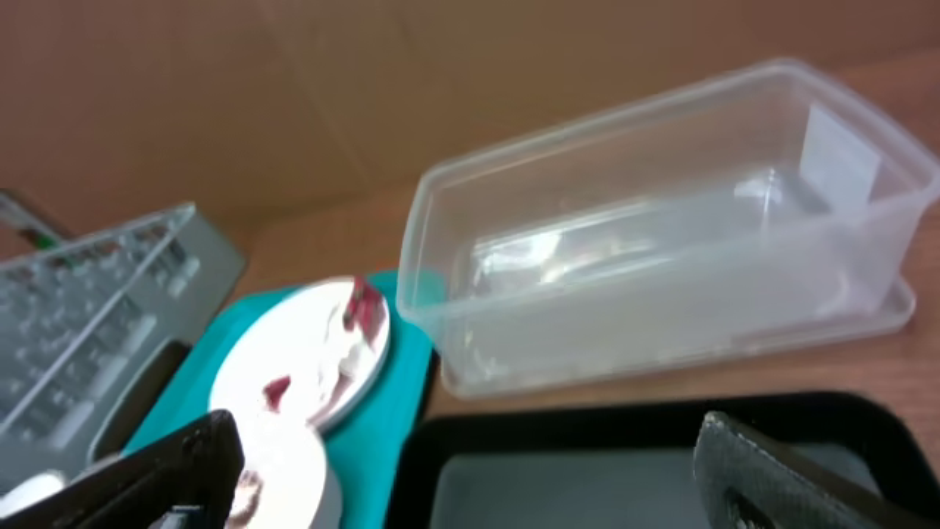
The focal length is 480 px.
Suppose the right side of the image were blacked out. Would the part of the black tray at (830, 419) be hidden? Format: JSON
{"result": "yes"}
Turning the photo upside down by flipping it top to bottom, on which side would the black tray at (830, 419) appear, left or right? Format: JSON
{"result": "right"}
